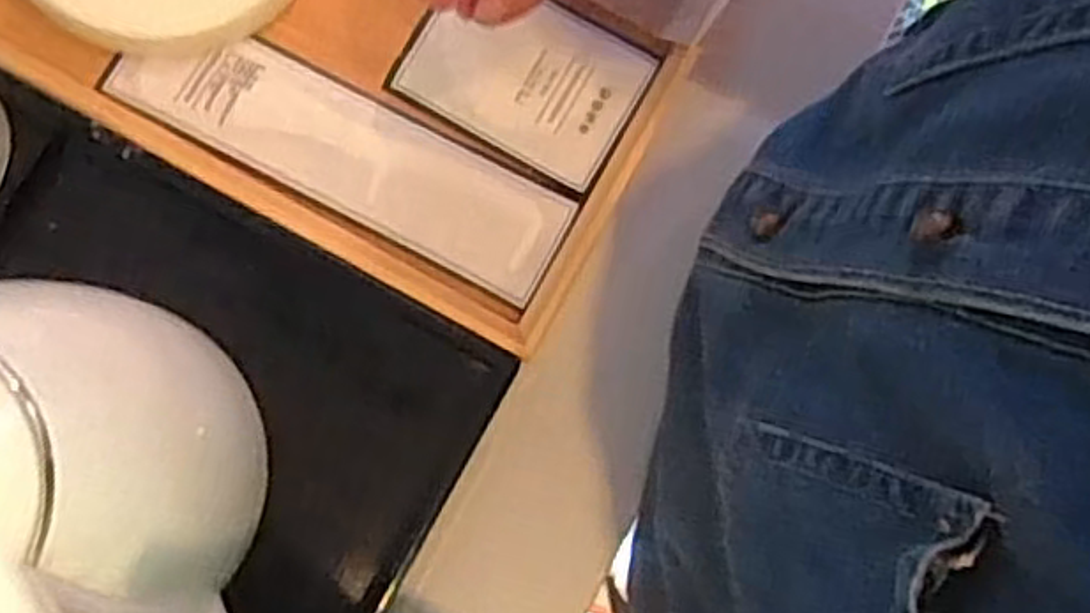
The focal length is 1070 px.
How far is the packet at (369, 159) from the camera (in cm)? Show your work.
Endpoints: (128, 57), (545, 274)
Actual size ~ 21.5 cm
Apparent size = sqrt((545 - 128)**2 + (274 - 57)**2) = 470 px
Distance = focal length * actual size / apparent size = 1070 * 21.5 / 470 = 48.9 cm
